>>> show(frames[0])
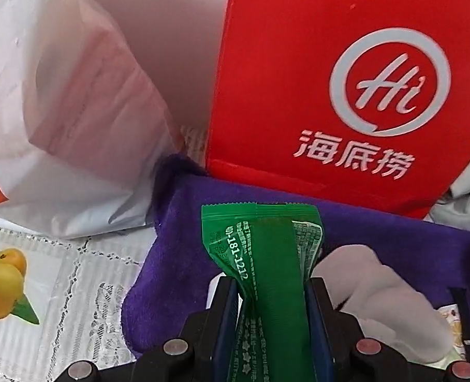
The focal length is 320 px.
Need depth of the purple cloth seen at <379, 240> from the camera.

11 inches.

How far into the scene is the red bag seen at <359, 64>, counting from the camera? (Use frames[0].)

7 inches.

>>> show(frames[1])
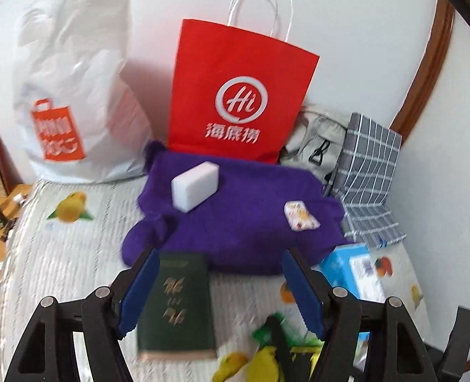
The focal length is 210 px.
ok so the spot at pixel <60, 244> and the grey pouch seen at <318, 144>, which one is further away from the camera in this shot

The grey pouch seen at <318, 144>.

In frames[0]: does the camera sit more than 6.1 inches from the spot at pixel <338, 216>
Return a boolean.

True

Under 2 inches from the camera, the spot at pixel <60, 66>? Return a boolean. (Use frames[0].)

False

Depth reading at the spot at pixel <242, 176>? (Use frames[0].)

10 inches.

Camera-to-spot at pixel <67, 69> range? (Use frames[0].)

5 inches.

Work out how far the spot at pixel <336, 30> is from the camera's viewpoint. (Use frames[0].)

6 inches.

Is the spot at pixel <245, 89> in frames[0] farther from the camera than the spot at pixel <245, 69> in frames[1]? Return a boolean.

False

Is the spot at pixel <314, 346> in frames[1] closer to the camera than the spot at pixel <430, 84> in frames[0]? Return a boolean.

False

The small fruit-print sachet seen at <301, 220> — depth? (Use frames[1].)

15 inches.

